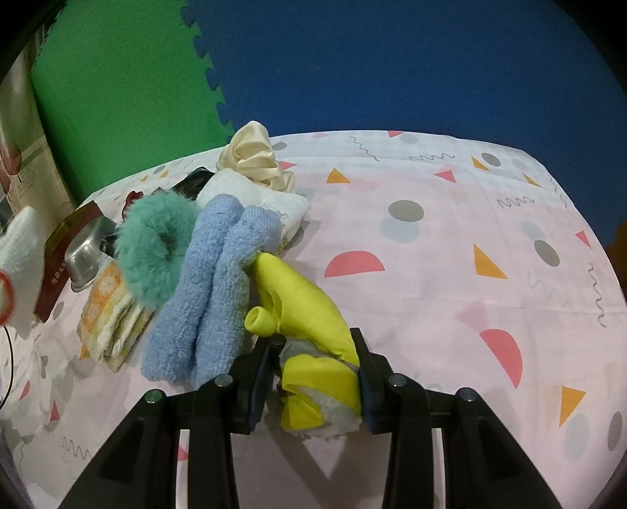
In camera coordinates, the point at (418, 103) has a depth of 10.5 inches.
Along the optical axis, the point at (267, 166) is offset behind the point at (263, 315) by 3.2 inches.
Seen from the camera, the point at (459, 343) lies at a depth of 4.3 inches.
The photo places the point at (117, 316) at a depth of 5.1 inches.
